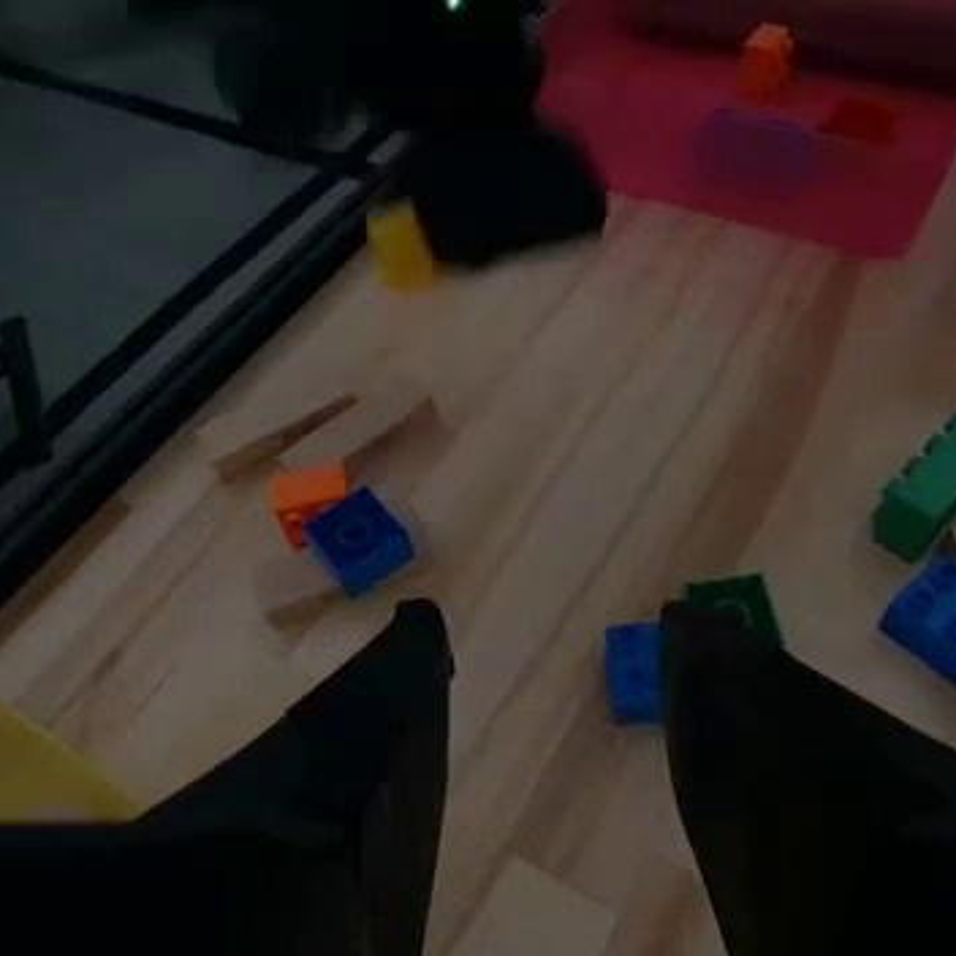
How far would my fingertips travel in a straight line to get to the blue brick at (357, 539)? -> Estimated at 25.1 cm.
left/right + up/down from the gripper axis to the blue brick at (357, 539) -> The in-plane displacement from the gripper axis to the blue brick at (357, 539) amounts to 6.1 cm left and 8.1 cm down.
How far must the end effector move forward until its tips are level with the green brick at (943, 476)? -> 23.2 cm forward.
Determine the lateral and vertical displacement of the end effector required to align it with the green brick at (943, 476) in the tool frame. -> The sideways and vertical offset from the gripper's axis to the green brick at (943, 476) is 17.2 cm right and 5.5 cm down.
